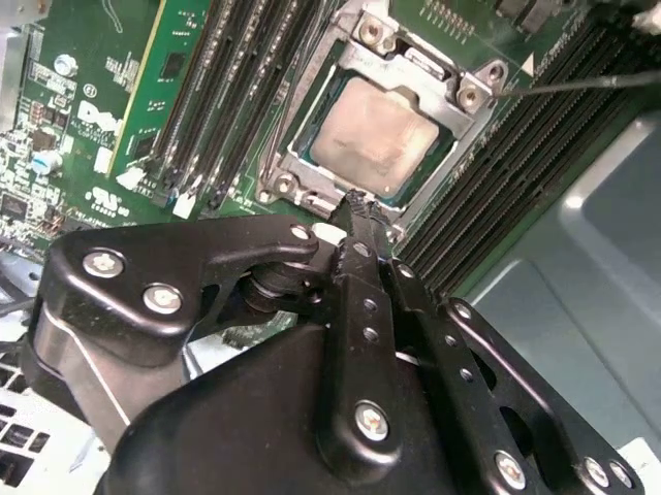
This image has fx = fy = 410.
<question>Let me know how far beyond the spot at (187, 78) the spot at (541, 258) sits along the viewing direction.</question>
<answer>2.6cm</answer>
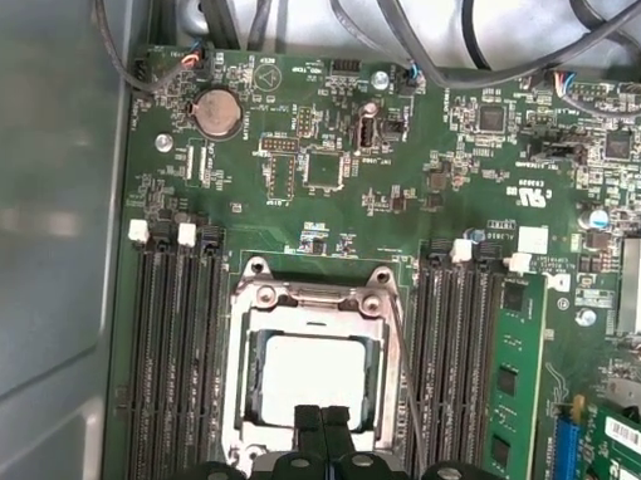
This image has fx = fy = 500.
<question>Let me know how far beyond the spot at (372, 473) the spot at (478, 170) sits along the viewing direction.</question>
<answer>11.8cm</answer>
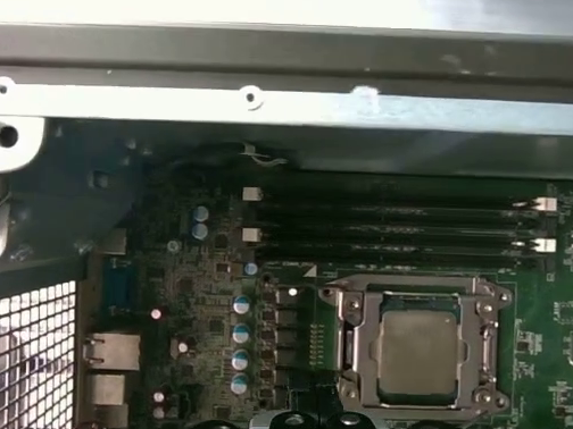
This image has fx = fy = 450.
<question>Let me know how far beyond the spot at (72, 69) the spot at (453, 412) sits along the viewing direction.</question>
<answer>14.1cm</answer>
